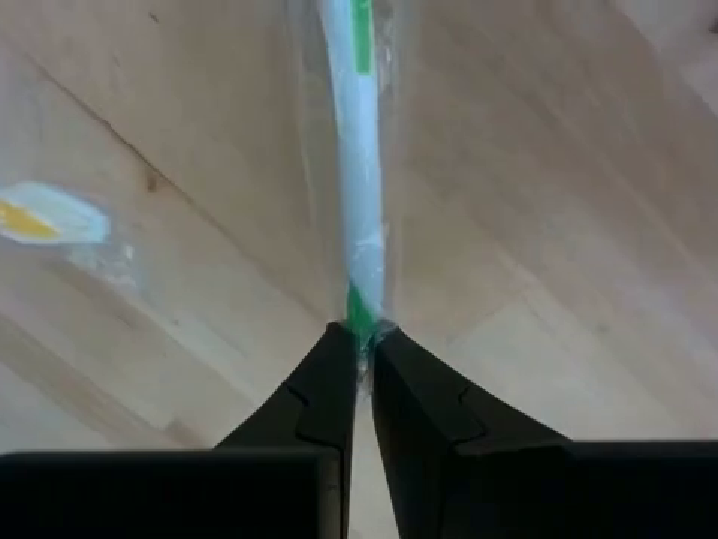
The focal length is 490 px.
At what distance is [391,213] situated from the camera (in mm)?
113

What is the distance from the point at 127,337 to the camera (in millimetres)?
153

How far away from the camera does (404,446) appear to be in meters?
0.084

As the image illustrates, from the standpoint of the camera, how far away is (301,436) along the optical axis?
0.198 feet

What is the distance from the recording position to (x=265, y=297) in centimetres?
13.3

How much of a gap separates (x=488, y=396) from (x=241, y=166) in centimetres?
7.5

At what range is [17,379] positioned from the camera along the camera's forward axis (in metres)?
0.178

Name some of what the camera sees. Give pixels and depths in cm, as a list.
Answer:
- wrapped green brush (353, 195): 11.1 cm

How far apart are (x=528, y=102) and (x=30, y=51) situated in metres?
0.113

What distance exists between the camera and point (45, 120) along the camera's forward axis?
11.7 centimetres

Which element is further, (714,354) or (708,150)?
(714,354)

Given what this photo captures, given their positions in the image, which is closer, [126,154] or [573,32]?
[573,32]

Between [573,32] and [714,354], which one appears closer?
[573,32]

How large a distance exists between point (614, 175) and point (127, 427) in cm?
17.7

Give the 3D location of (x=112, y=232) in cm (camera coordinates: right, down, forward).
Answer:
(-6.9, -1.0, 13.1)

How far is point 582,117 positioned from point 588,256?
0.031 metres

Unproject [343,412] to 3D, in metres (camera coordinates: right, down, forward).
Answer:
(-0.002, 0.020, 0.067)

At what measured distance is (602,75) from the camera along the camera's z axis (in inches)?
3.60
